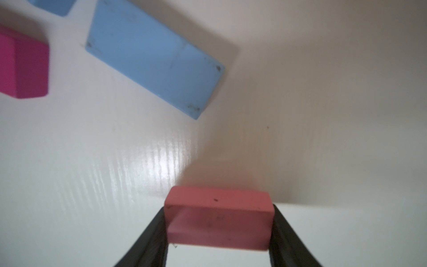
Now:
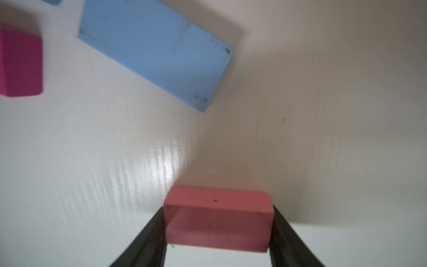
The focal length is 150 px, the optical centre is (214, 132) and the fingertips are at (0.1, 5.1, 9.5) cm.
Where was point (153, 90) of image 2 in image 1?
[151, 97]
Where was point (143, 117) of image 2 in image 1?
[142, 120]
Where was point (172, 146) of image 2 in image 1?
[167, 147]
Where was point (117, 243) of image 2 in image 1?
[114, 235]
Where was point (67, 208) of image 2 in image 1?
[67, 201]
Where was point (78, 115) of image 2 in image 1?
[81, 117]
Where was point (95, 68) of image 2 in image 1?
[98, 74]
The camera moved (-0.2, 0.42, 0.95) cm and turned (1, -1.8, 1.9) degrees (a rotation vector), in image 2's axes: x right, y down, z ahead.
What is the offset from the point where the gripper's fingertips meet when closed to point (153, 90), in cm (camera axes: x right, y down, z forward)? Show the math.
Same point in image 1: (151, 97)
Lens distortion: small
Without the rotation = (151, 97) rotated by (-1, 1.8, -1.9) degrees = (156, 102)
Parallax in y = 102 − 90 = 12 px
Pixels from centre = 102 − 132 = -30 px
Depth = (focal length × move down − pixels from centre × move ahead) / parallax = (150 × 0.42 − (-30) × 0.95) / 12 = (63 − (-28.5)) / 12 = 91.5 / 12 = 7.6 cm
Right of the camera = (x − centre x) × depth / focal length = (153 − 214) × 7.6 / 150 = -3.1 cm
Down from the camera = (y − centre y) × depth / focal length = (90 − 132) × 7.6 / 150 = -2.1 cm
Offset = (right, down, depth) − fingertips = (-3.1, -2.1, 7.6) − (0.1, 5.1, 9.5) = (-3.2, -7.2, -1.9) cm
Would closing now pinch that exact spot? no
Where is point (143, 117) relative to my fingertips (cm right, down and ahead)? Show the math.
Same point in image 1: (142, 120)
Lens distortion: small
Without the rotation = (142, 120) rotated by (-1, 1.8, -1.9) degrees = (147, 125)
Parallax in y = 125 − 117 = 8 px, too small to triangulate
Estimated depth ≈ 8.3 cm
Right of the camera = (x − centre x) × depth / focal length = (143 − 214) × 8.3 / 150 = -3.9 cm
Down from the camera = (y − centre y) × depth / focal length = (117 − 132) × 8.3 / 150 = -0.8 cm
Offset = (right, down, depth) − fingertips = (-3.9, -0.8, 8.3) − (0.1, 5.1, 9.5) = (-4.0, -5.9, -1.2) cm
Would closing now pinch that exact spot? no
